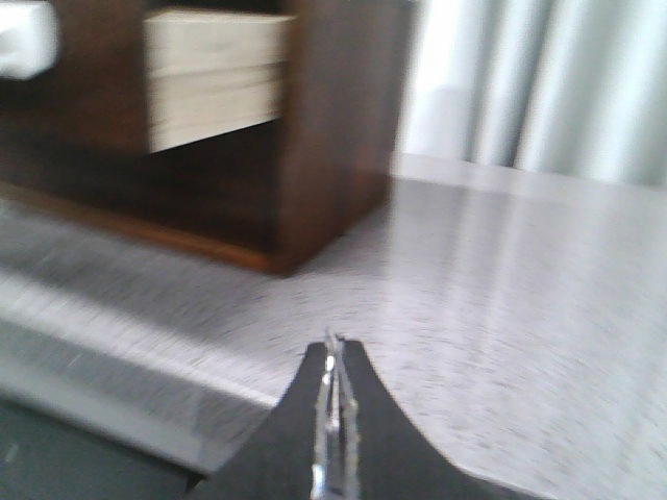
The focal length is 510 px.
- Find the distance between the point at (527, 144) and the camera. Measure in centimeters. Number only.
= 74.8
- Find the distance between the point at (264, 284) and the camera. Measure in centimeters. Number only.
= 36.5
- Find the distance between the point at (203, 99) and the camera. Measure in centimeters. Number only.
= 27.4
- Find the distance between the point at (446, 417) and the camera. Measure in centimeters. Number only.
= 25.0
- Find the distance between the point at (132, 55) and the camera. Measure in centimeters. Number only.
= 23.2
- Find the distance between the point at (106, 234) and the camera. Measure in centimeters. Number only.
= 42.6
